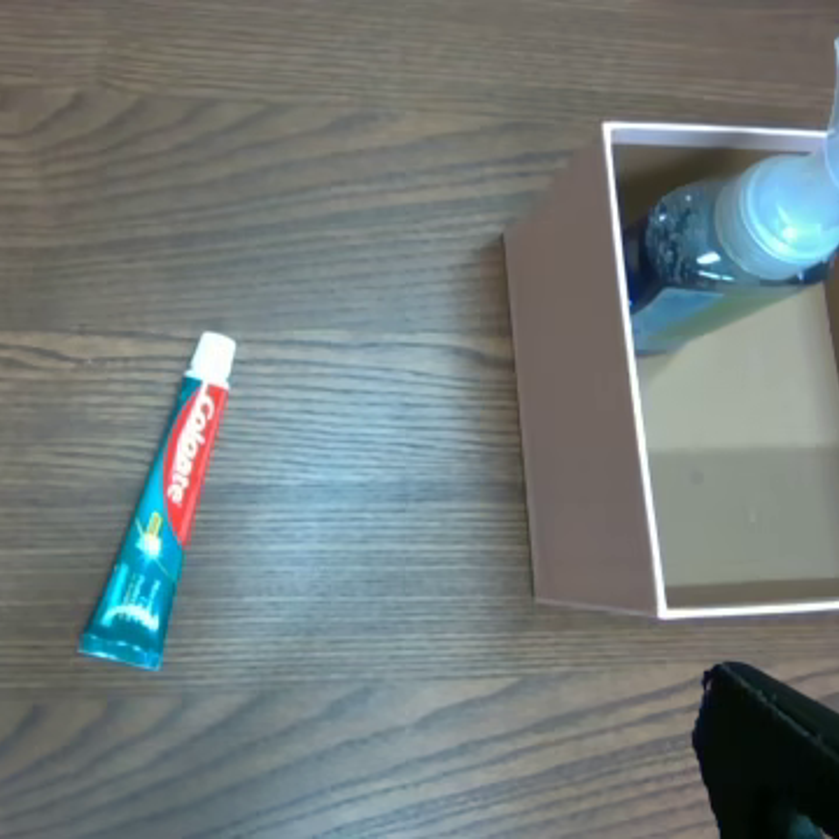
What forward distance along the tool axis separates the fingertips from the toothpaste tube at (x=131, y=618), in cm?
17.6 cm

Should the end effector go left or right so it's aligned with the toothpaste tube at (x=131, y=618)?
Left

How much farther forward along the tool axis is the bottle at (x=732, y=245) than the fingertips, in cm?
20.4 cm

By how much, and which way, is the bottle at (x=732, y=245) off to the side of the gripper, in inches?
Right by 5.7 in

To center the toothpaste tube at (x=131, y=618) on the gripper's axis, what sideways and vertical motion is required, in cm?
Left by 8.4 cm, then down by 14.0 cm

